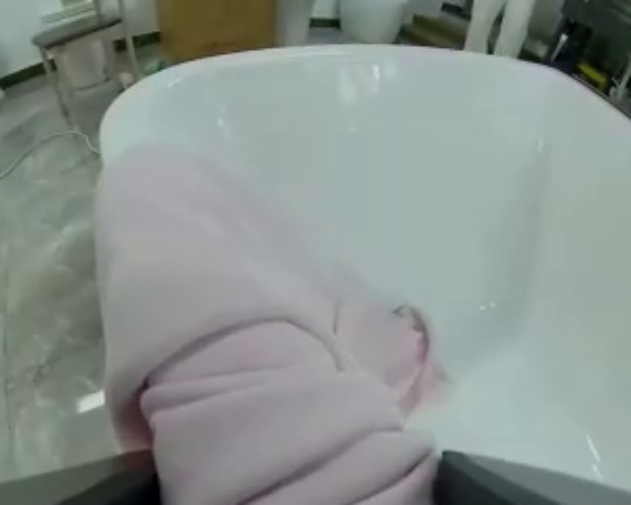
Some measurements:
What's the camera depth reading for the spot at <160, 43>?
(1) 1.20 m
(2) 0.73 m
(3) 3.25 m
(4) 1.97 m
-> 4
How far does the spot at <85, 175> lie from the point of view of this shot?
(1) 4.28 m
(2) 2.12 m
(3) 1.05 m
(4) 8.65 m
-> 3
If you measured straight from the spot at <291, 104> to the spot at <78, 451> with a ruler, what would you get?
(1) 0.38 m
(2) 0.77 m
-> 2
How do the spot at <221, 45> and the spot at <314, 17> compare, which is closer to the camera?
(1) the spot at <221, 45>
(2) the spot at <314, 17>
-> 1
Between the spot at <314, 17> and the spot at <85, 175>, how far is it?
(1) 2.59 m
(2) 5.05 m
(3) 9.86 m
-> 1
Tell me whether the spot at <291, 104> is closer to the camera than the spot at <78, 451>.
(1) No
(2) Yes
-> 2
